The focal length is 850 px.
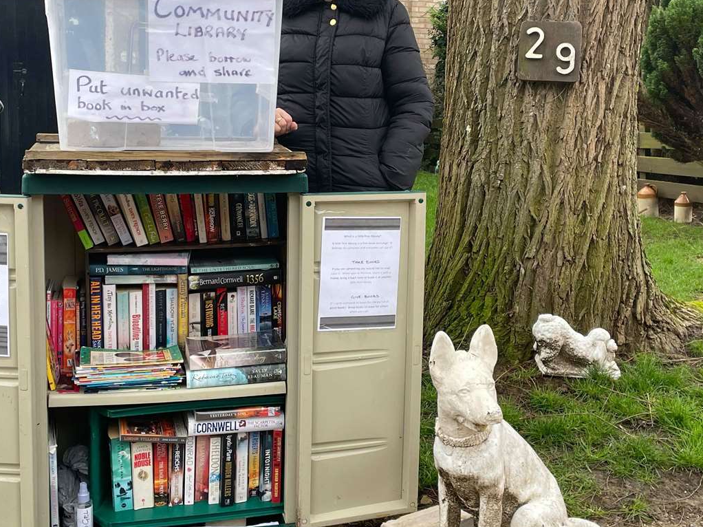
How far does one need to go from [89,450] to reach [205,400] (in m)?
0.55

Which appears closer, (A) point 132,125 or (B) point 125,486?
(A) point 132,125

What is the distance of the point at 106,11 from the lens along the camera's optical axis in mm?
2444

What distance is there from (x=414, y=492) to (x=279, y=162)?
129 centimetres

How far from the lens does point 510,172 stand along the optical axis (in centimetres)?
426

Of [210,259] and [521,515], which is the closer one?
[521,515]

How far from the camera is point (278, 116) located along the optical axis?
3029 millimetres

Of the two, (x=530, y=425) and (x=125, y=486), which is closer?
(x=125, y=486)

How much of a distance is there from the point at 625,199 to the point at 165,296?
2.52 metres

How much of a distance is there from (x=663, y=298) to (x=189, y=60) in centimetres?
334

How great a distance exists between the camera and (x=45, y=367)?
109 inches

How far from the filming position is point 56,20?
2.42 metres

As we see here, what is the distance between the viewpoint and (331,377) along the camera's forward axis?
290 centimetres

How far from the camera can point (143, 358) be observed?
2958mm

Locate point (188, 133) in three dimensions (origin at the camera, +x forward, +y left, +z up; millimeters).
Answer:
(2598, 501, 400)

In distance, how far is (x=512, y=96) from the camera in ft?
13.8

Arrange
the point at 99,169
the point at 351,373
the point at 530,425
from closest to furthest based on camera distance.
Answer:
the point at 99,169 < the point at 351,373 < the point at 530,425

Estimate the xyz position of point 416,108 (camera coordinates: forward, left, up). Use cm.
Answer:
(330, -26, 61)

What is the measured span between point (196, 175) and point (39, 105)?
8138 millimetres

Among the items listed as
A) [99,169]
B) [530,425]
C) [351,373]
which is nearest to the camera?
[99,169]

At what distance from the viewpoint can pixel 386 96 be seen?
131 inches

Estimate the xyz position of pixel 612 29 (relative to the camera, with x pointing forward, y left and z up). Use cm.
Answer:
(417, -131, 118)

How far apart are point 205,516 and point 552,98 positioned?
2548 mm
